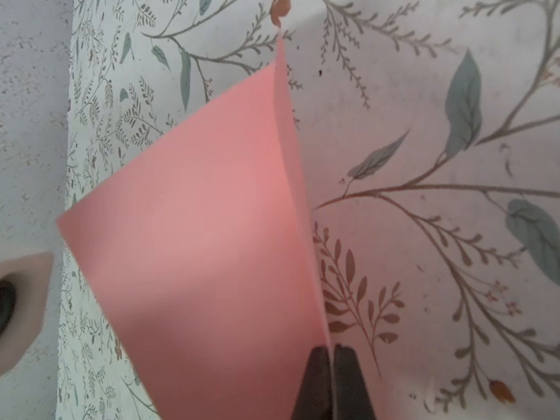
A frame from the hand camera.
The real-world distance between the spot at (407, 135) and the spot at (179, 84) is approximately 179 millimetres.
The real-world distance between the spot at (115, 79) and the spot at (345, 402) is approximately 354 millimetres.
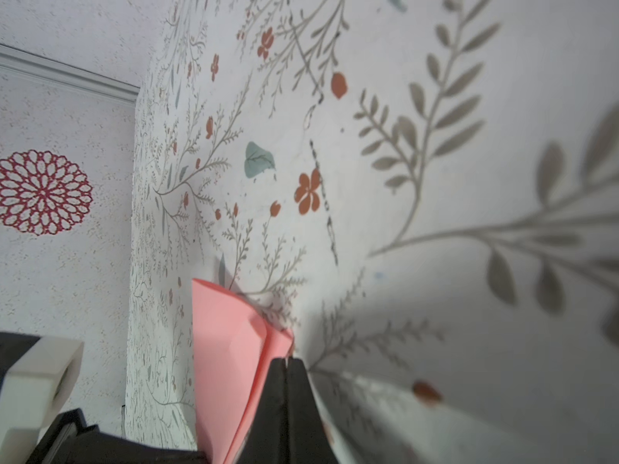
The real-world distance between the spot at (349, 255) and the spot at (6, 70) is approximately 782 millimetres.
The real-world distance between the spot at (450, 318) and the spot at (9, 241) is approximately 772 millimetres.
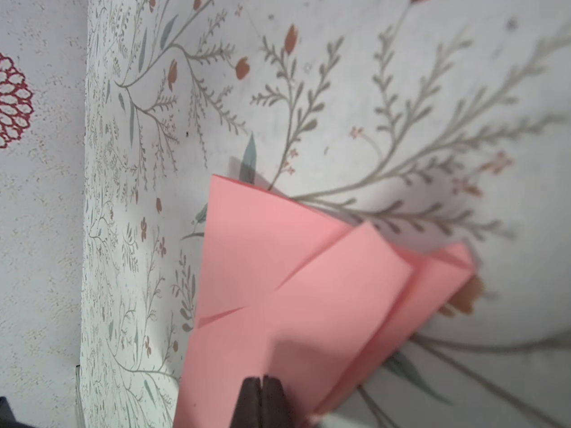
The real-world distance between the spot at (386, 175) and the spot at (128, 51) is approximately 279 millimetres.
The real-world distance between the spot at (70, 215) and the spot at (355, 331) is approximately 667 millimetres.
